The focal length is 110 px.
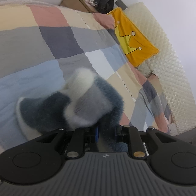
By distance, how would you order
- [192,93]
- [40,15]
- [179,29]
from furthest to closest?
[192,93] > [179,29] > [40,15]

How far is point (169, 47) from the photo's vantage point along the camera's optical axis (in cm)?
98.7

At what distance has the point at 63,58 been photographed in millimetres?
386

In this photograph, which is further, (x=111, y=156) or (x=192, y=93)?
(x=192, y=93)

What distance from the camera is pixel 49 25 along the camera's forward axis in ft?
1.261

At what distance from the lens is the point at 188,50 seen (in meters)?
0.941

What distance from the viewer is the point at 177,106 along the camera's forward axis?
46.15 inches

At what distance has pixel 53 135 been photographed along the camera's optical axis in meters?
0.090

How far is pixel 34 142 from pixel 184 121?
5.511ft

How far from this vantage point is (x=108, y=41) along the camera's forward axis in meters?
0.787

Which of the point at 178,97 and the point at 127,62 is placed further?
the point at 178,97

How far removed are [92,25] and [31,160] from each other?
0.895 m

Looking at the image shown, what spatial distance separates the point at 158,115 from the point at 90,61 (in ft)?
2.684

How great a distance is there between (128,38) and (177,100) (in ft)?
3.068

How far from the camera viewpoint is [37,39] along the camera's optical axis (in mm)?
314

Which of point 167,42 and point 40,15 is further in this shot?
point 167,42

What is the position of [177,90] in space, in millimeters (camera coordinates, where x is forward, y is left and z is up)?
(1116, -931, 92)

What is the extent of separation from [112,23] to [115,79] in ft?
1.927

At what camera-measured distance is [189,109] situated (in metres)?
1.122

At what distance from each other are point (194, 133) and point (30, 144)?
1.958 m

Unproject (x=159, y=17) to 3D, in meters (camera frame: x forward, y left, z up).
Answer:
(0.940, -0.697, 0.948)

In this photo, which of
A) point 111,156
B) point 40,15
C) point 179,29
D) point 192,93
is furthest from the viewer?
point 192,93

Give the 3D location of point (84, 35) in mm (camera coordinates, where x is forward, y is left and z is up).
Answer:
(572, 84, 351)
